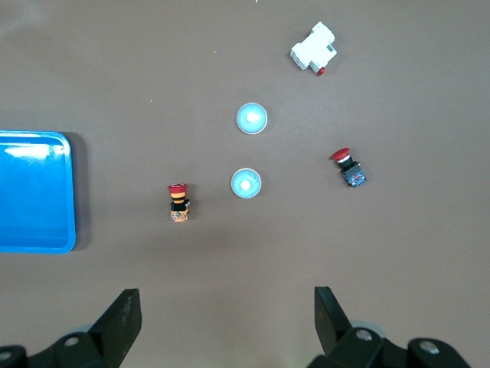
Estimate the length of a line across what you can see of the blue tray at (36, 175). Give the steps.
Physical size ≈ 26.0 cm
Edge pixels: (37, 132), (37, 252)
Size in pixels = 252 − 132 = 120 px
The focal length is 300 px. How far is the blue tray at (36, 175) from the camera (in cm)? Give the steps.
Depth = focal length × physical size ÷ size in pixels = 300 × 26.0 ÷ 120 = 65.0 cm
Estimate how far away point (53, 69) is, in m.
0.619
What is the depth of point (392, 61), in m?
0.593
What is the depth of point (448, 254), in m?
0.643
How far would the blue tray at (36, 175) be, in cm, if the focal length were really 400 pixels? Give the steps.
Depth = focal length × physical size ÷ size in pixels = 400 × 26.0 ÷ 120 = 86.7 cm
